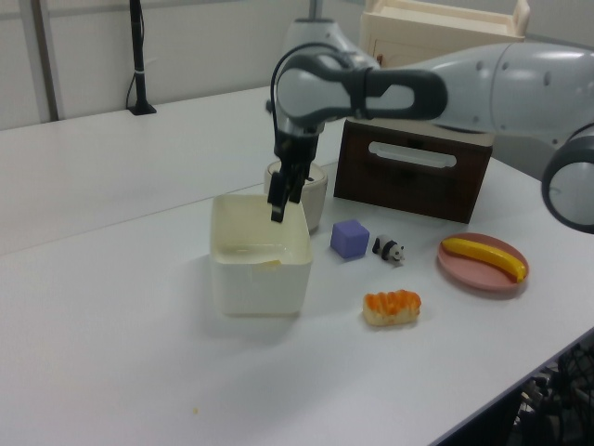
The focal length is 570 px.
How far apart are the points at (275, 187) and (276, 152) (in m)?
0.06
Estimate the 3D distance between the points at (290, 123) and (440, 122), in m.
0.29
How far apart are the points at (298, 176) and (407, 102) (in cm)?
33.1
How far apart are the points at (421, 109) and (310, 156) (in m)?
0.31
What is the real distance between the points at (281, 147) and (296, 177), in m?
0.06
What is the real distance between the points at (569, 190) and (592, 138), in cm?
6.2
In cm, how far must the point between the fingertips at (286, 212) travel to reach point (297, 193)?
4.9
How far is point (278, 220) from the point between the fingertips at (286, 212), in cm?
5.7
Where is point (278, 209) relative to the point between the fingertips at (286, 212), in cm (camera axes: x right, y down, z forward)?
-1.2, -0.4, -6.4
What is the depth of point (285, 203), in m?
0.99
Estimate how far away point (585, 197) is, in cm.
57.1
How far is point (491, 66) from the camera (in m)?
0.66
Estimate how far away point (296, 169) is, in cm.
99.7
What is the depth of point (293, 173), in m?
0.99
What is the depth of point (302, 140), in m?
0.95
